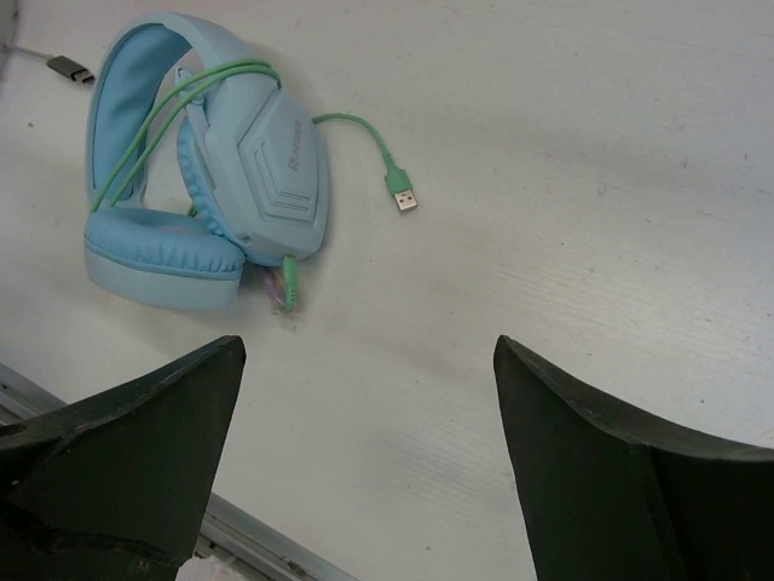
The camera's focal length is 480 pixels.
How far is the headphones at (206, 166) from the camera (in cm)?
29.5
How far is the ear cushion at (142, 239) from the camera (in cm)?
27.3
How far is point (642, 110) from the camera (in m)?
0.284
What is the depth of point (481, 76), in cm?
31.5
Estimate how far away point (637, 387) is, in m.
0.270
